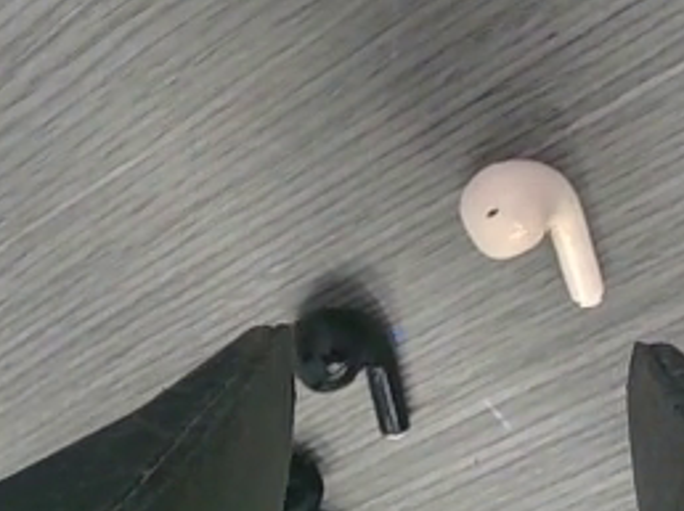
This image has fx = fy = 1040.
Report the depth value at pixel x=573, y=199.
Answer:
16.9 centimetres.
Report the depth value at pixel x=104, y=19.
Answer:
17.6 centimetres.
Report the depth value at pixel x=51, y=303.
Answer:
20.8 centimetres.
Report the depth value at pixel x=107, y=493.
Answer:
9.1 centimetres.
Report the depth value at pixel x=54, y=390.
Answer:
21.8 centimetres.
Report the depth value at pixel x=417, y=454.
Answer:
20.7 centimetres.
